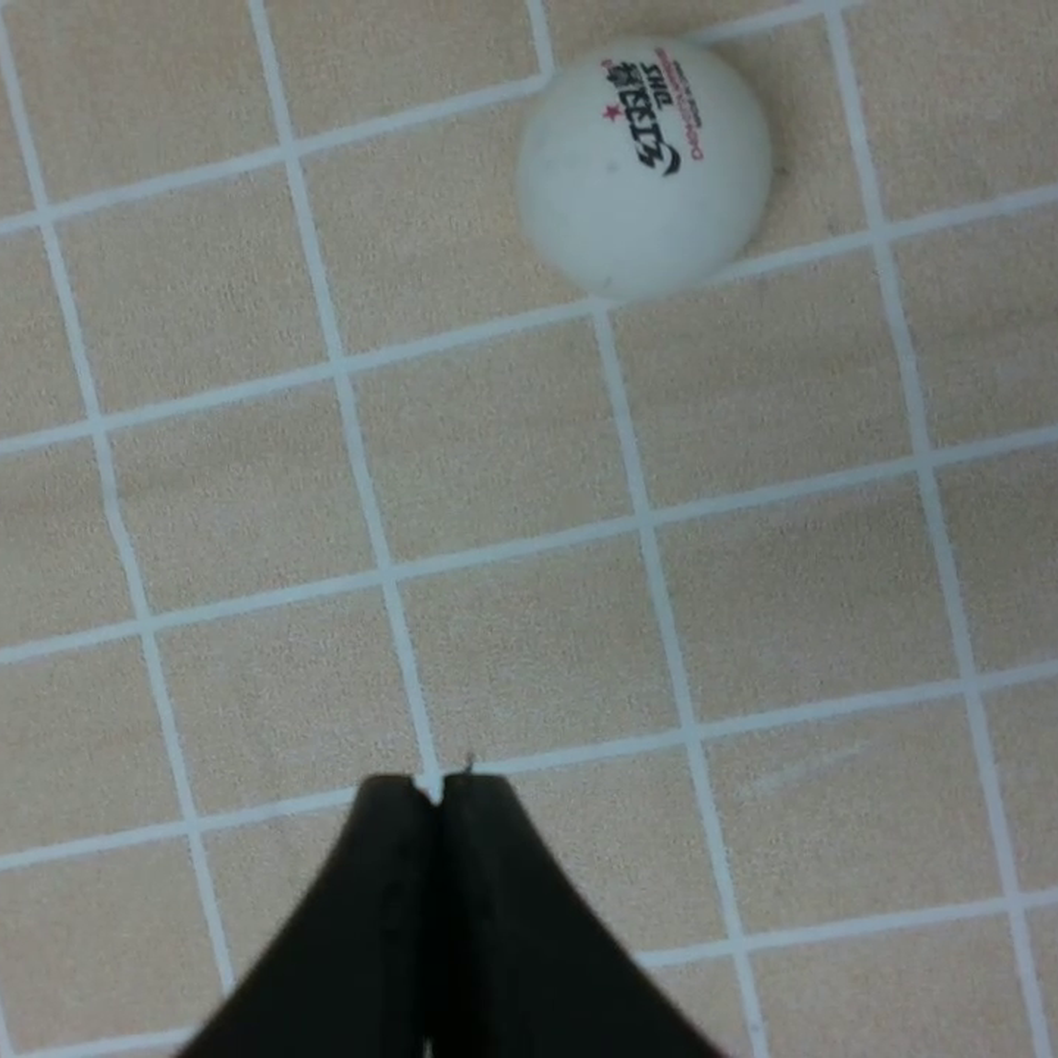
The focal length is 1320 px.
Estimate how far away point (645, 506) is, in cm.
23.5
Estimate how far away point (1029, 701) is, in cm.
22.9
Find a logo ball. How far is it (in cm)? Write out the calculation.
Location: (642, 165)
Opposite edges: (517, 178), (772, 157)
Span in the image = sqrt((772 - 517)^2 + (178 - 157)^2) = 256 px
Real span ≈ 3.8 cm
Distance = focal length * real span / span in the image = 1320 * 3.8 / 256 = 19.6 cm
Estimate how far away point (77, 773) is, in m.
0.254
